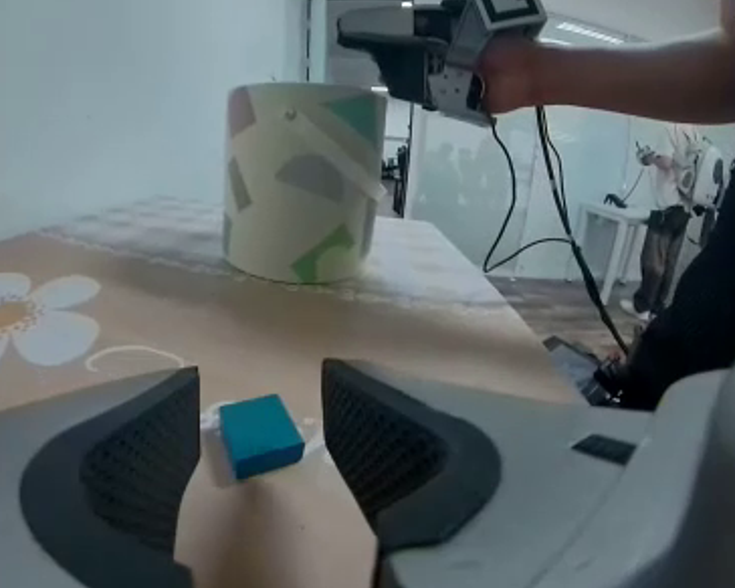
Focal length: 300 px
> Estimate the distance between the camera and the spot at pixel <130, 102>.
39.4 centimeters.
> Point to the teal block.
<259, 437>
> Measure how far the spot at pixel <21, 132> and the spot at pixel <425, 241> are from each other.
62.7 centimeters.
